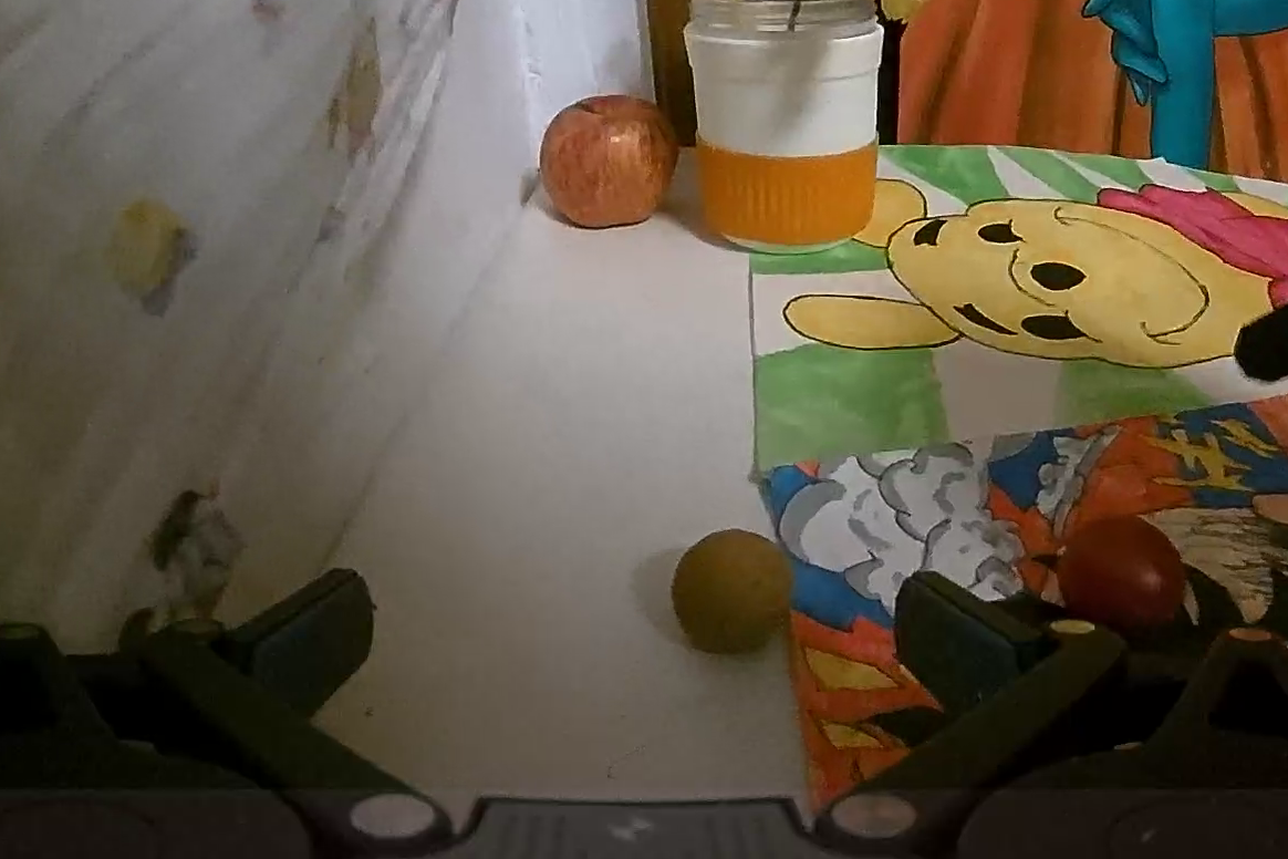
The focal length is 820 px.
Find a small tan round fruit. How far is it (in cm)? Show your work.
Location: (733, 578)
Edge pixels: (732, 529), (732, 653)
Size in pixels = 653 - 529 = 124 px
Real size ~ 2.7 cm
Depth = focal length * real size / size in pixels = 820 * 2.7 / 124 = 17.9 cm
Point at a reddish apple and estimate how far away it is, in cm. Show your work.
Location: (610, 153)
Edge pixels: (539, 169), (677, 152)
Size in pixels = sqrt((677 - 539)**2 + (169 - 152)**2) = 139 px
Real size ~ 6.3 cm
Depth = focal length * real size / size in pixels = 820 * 6.3 / 139 = 37.2 cm
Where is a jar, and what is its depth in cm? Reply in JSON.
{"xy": [788, 103], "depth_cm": 29.9}
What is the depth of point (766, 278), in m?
0.323
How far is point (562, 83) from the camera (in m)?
0.410
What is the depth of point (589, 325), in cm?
30.0
